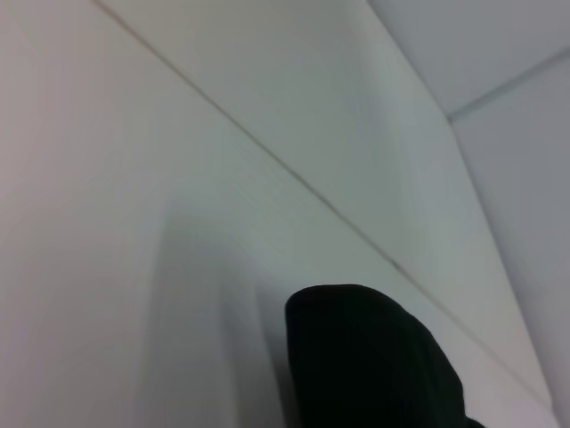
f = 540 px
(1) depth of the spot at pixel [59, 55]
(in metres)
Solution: About 0.205 m.
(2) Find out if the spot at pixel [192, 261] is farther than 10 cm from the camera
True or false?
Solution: True.
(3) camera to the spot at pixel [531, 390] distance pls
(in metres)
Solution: About 0.630 m.
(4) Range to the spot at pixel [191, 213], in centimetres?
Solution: About 23.0 cm.
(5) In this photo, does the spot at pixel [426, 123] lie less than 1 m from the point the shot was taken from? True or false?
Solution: True.
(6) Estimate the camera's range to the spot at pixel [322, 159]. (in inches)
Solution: About 15.3 in.
